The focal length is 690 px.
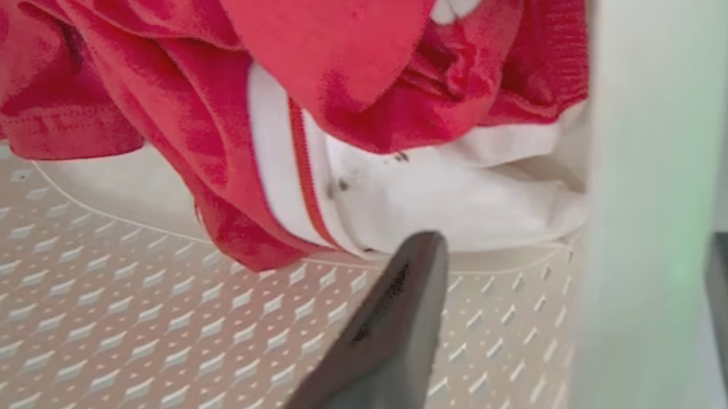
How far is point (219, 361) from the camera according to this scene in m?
0.234

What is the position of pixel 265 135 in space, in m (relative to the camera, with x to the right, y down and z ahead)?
(-0.028, -0.021, 0.222)

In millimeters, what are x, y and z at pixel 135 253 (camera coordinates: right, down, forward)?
(-81, 18, 288)

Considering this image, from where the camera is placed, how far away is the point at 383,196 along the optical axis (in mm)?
221

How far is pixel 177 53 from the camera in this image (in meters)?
0.218

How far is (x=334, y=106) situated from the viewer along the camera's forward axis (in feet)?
0.632

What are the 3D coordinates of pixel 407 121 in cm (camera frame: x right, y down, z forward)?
(1.2, -2.3, 19.6)

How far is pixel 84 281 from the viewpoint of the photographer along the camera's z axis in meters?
0.279

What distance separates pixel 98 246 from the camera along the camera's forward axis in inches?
11.51

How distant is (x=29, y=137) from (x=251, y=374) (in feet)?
0.416

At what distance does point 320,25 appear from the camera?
18.0 centimetres

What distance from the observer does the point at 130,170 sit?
297mm

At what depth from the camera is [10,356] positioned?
0.825ft

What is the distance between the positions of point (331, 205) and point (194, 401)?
2.74 inches

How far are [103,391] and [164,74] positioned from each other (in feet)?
0.315
